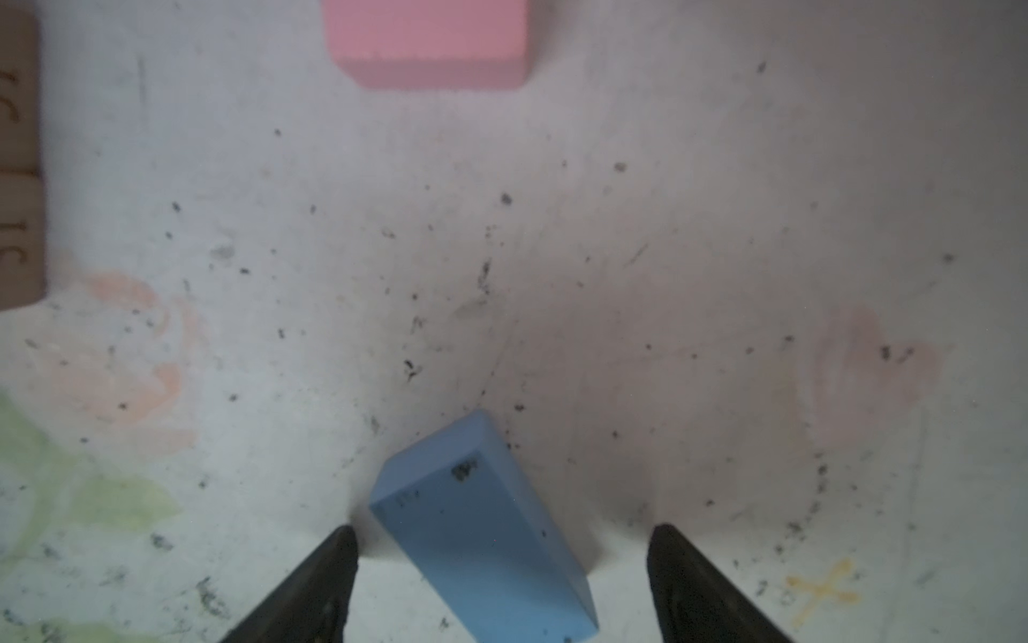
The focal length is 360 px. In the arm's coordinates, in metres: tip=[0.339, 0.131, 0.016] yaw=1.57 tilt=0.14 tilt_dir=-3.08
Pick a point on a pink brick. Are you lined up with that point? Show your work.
Pink brick: pixel (398, 43)
Where the gripper would land: (499, 547)
Offset right in the image ≈ -0.015 m
Offset up in the image ≈ 0.099 m
Image right, in the arm's axes = (cos(yaw), sin(yaw)) = (cos(1.57), sin(1.57)) = (0.001, 1.000)
Image up, in the arm's axes = (-sin(yaw), cos(yaw)) = (-1.000, 0.001)
Move = offset right × image right + offset up × image up = -0.015 × (0.001, 1.000) + 0.099 × (-1.000, 0.001) = (-0.099, -0.015) m
Target = tip + move = (0.339, 0.131) + (-0.099, -0.015) = (0.240, 0.116) m
Length of the move = √((-0.099)² + (-0.015)²) = 0.100 m
Lined up (within 0.02 m)? 0.100 ≥ 0.02, so no
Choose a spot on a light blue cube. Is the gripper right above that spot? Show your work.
Light blue cube: pixel (455, 501)
Where the gripper would land: (499, 547)
Offset right in the image ≈ -0.010 m
Offset up in the image ≈ 0.024 m
Image right, in the arm's axes = (cos(yaw), sin(yaw)) = (cos(1.57), sin(1.57)) = (0.001, 1.000)
Image up, in the arm's axes = (-sin(yaw), cos(yaw)) = (-1.000, 0.001)
Move = offset right × image right + offset up × image up = -0.010 × (0.001, 1.000) + 0.024 × (-1.000, 0.001) = (-0.024, -0.010) m
Target = tip + move = (0.339, 0.131) + (-0.024, -0.010) = (0.315, 0.121) m
Length of the move = √((-0.024)² + (-0.010)²) = 0.026 m
Lined up (within 0.02 m)? 0.026 ≥ 0.02, so no
